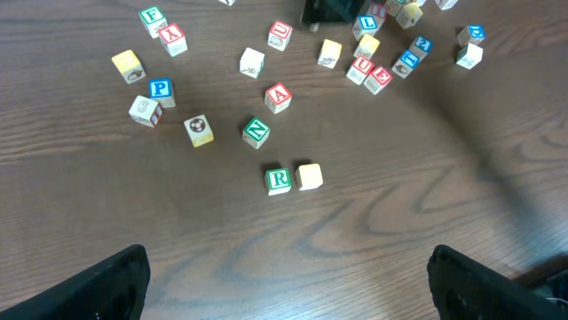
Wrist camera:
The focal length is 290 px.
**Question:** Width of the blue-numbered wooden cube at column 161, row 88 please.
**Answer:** 32 mm

